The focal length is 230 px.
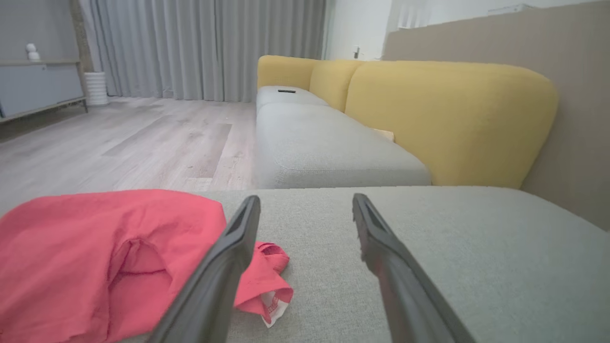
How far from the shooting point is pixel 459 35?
109.9 centimetres

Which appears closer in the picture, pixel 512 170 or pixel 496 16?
pixel 512 170

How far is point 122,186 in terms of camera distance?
1.12 m

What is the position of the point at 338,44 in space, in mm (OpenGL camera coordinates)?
(404, 1666, -2782)

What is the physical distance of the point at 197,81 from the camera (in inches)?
132.75

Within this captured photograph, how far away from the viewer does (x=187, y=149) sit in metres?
1.65

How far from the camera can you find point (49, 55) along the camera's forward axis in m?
2.19

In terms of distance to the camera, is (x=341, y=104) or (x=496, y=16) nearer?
(x=496, y=16)

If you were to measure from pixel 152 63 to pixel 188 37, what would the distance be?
2.036 ft

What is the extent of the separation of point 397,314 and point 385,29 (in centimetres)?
215.3

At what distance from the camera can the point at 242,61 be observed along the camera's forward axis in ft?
11.13

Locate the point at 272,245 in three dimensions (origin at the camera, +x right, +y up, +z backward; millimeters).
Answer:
(-41, -82, -301)

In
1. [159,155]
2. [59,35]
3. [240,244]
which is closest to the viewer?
[240,244]

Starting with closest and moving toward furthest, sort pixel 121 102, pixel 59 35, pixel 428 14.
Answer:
pixel 428 14, pixel 59 35, pixel 121 102

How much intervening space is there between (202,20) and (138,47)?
94.3 cm

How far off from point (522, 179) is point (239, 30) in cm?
362.2

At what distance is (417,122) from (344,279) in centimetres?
85.5

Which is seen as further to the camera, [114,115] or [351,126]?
[114,115]

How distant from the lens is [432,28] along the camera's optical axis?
4.158ft

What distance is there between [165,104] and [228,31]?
1.33m

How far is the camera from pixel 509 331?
0.24 metres

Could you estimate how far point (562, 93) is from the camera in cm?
69.9

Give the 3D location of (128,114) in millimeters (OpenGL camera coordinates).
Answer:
(-1870, 722, -2422)
